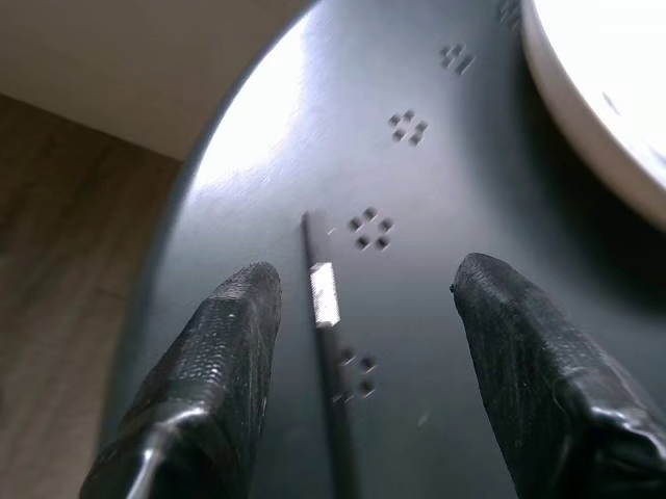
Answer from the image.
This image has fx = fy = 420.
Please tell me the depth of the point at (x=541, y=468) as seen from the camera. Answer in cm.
around 6.3 centimetres

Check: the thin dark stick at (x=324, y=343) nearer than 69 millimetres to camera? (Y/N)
N

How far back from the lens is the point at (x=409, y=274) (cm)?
around 14.6 centimetres

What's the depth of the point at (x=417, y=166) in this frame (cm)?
around 16.6 centimetres

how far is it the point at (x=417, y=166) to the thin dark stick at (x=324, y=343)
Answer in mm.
around 79 millimetres

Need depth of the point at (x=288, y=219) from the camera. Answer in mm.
around 145 millimetres

